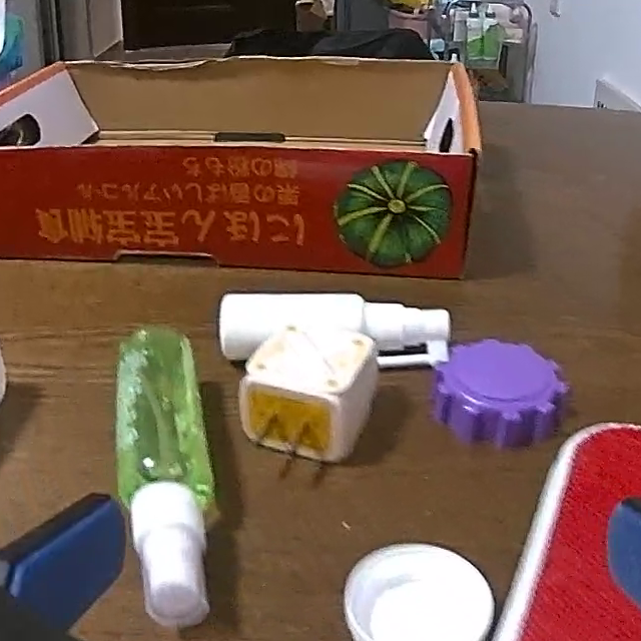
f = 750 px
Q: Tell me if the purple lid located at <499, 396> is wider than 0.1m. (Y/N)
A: N
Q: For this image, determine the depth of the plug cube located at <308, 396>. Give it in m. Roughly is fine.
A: About 0.26m.
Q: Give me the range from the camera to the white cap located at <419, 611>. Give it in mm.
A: 199mm or so.
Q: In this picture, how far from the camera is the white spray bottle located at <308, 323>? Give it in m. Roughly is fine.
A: It's 0.31m away.
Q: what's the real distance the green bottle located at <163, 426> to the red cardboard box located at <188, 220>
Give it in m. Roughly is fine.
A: It's about 0.17m.
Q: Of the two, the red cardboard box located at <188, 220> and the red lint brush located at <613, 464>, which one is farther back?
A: The red cardboard box is further.
